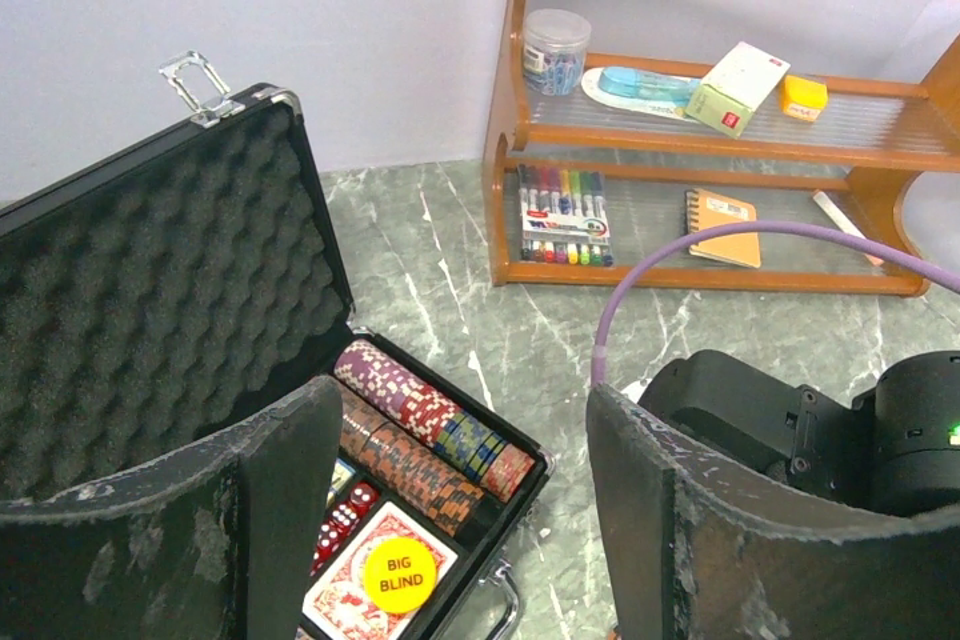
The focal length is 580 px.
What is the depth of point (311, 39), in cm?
54.7
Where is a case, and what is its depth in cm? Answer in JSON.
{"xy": [140, 306], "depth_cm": 34.0}
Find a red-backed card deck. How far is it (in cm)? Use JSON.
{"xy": [340, 610], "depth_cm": 37.6}
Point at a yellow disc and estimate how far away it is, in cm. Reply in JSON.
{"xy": [399, 574], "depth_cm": 38.6}
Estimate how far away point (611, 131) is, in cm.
51.1
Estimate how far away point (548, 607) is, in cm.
41.7
